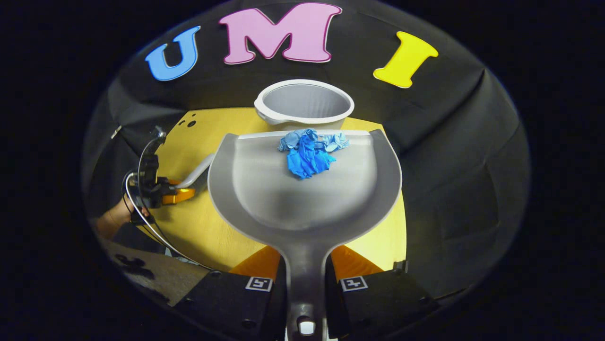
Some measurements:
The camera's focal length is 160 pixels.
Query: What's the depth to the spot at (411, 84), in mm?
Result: 348 millimeters
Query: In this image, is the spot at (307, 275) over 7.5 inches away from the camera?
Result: no
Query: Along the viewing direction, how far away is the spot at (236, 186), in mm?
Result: 172 millimeters
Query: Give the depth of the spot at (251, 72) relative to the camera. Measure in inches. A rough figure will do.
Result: 17 inches
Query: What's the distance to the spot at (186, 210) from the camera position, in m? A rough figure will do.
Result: 0.37 meters
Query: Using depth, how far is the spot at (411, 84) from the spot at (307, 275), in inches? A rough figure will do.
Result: 26 inches
